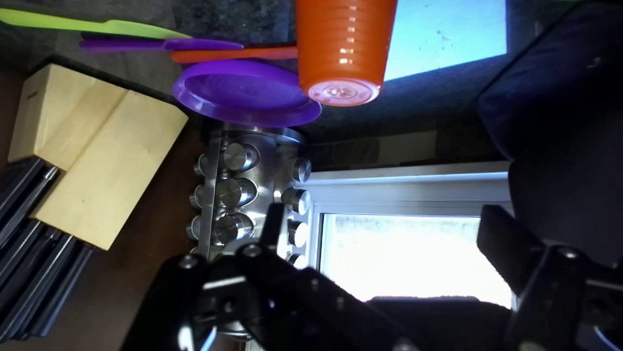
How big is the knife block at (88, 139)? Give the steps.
Actual size ≈ 19.2 cm
Endpoints: (51, 225), (113, 85)
Apparent size = √((113 - 51)² + (225 - 85)²) = 153 px
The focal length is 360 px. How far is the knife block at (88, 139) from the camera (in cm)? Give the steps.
Distance from the camera = focal length × actual size / apparent size = 360 × 19.2 / 153 = 45.2 cm
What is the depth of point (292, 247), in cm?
64.7
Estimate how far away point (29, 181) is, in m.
0.409
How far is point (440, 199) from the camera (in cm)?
60.6
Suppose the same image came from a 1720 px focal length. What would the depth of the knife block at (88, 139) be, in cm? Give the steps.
Distance from the camera = focal length × actual size / apparent size = 1720 × 19.2 / 153 = 215.8 cm
